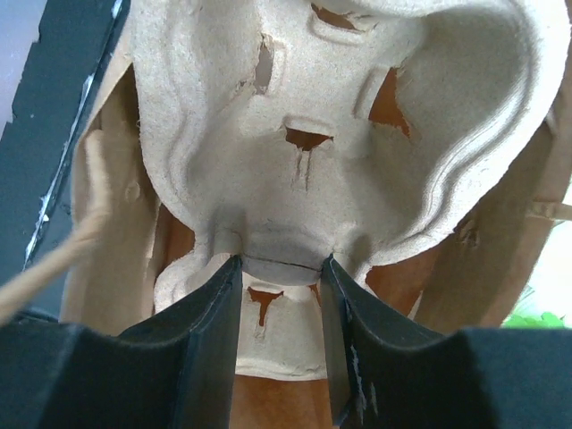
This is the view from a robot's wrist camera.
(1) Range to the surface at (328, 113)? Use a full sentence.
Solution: The surface at (328, 113) is at a depth of 13.1 cm.
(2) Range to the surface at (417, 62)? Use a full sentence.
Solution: The surface at (417, 62) is at a depth of 10.9 cm.
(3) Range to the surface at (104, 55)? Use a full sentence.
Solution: The surface at (104, 55) is at a depth of 34.1 cm.
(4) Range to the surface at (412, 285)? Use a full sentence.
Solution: The surface at (412, 285) is at a depth of 18.8 cm.
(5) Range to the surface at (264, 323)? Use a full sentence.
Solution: The surface at (264, 323) is at a depth of 16.2 cm.
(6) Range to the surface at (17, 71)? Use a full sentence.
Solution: The surface at (17, 71) is at a depth of 32.9 cm.
